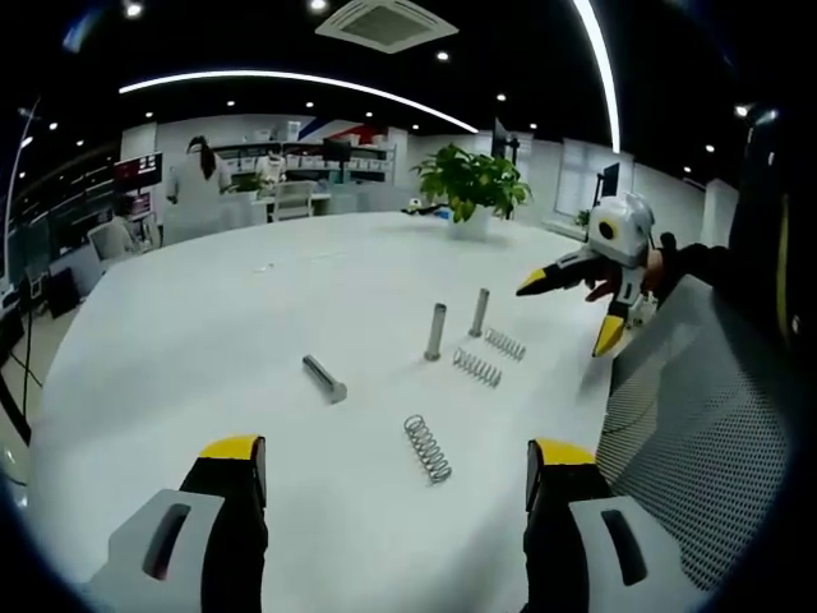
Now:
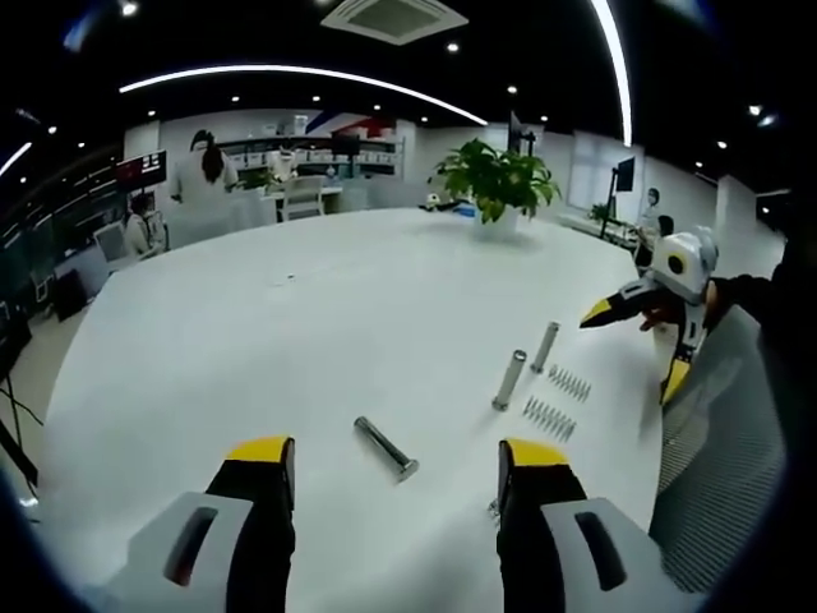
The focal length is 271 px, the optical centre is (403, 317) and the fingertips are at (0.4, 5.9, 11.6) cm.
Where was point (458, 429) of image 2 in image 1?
[391, 370]
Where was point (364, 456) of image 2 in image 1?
[307, 384]
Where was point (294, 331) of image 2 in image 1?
[269, 303]
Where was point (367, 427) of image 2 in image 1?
[311, 362]
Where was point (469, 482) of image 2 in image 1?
[392, 408]
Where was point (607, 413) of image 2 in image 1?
[543, 371]
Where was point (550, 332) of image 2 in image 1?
[482, 297]
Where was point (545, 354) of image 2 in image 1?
[481, 319]
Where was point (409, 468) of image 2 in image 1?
[337, 388]
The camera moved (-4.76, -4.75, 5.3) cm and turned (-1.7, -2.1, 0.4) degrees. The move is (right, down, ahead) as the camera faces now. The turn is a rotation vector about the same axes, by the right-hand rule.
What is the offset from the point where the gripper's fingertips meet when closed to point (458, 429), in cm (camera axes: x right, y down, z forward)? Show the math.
Same point in image 1: (391, 370)
Lens distortion: too large to triangulate
Depth: about 20.3 cm
Right of the camera: about 4.5 cm
Down from the camera: about 9.1 cm
Offset = (right, down, depth) - fingertips = (4.5, 9.1, 20.3) - (0.4, 5.9, 11.6) = (4.1, 3.2, 8.7) cm
Between the fingers? no
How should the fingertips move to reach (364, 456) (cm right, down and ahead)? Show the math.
Same point in image 1: (307, 384)
Lens distortion: too large to triangulate
Depth: about 17.7 cm
Right of the camera: about -2.8 cm
Down from the camera: about 10.1 cm
Offset = (right, down, depth) - fingertips = (-2.8, 10.1, 17.7) - (0.4, 5.9, 11.6) = (-3.2, 4.2, 6.1) cm
Between the fingers? no
